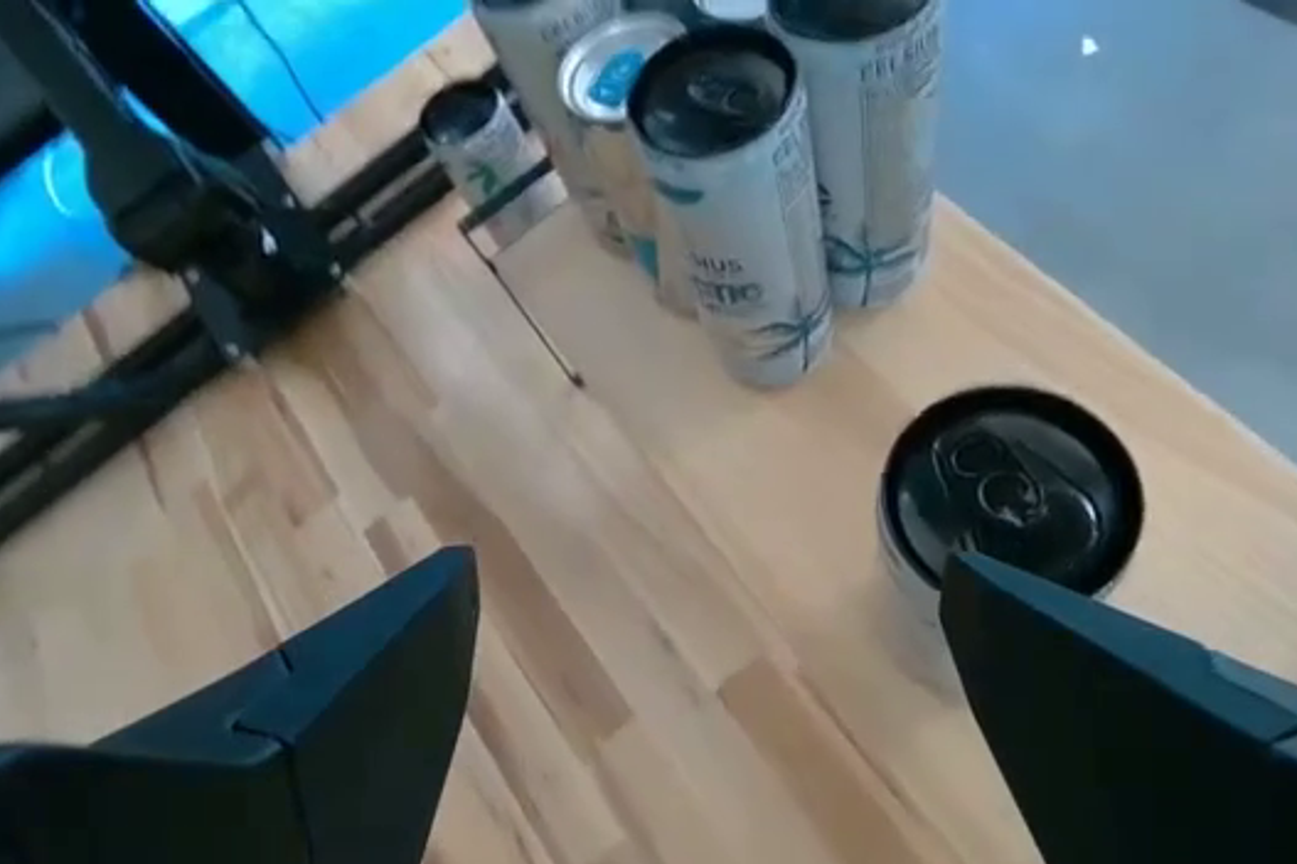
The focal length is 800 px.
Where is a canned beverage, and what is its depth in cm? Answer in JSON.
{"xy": [719, 107], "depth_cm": 24.4}
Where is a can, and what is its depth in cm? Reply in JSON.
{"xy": [862, 45], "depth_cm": 24.1}
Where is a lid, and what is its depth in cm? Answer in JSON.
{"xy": [1010, 483], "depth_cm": 17.6}
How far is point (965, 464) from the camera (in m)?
0.180
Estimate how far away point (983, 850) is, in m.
0.283
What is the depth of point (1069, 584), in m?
0.166
